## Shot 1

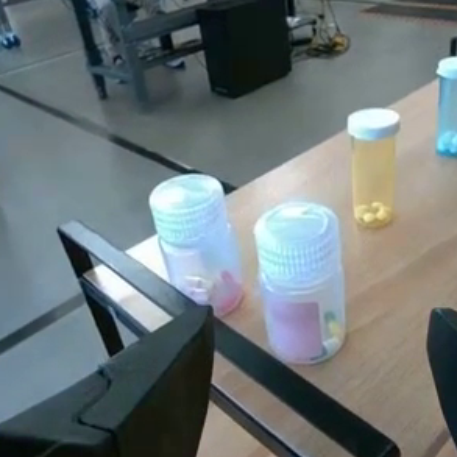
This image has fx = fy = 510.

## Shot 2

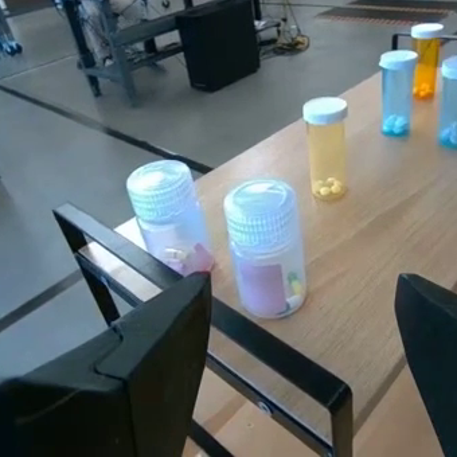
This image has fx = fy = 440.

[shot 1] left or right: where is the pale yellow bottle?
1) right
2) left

1) right

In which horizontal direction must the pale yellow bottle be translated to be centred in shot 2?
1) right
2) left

2) left

